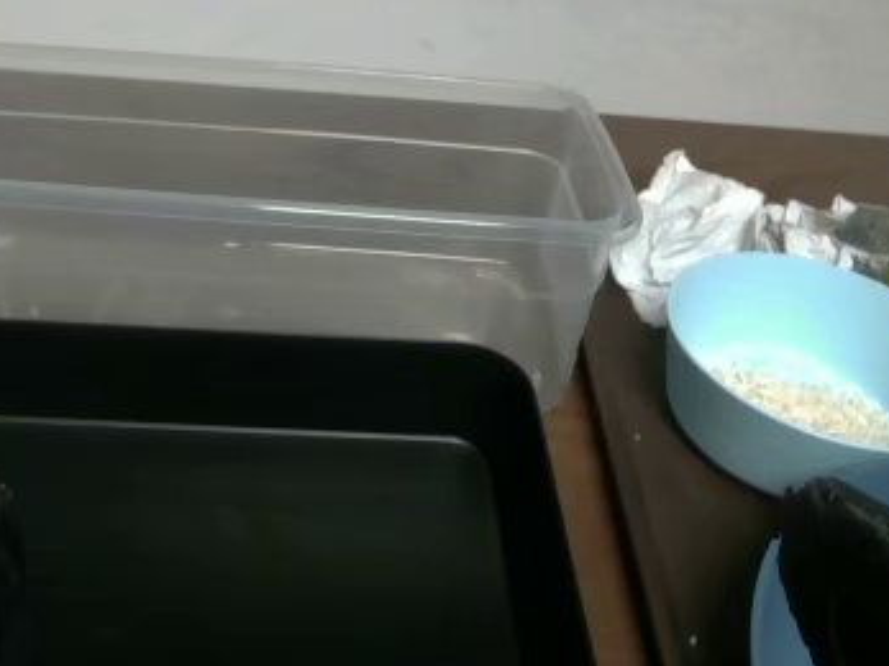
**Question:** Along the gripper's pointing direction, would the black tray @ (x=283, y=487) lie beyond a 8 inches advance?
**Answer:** No

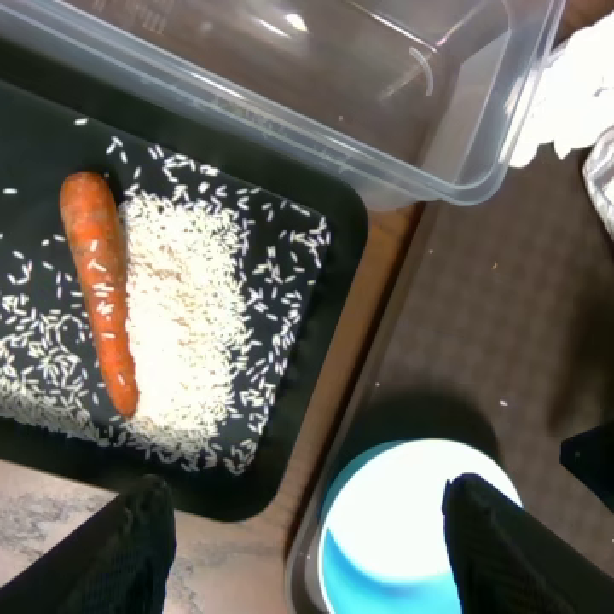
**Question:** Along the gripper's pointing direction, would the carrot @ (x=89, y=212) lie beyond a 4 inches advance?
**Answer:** Yes

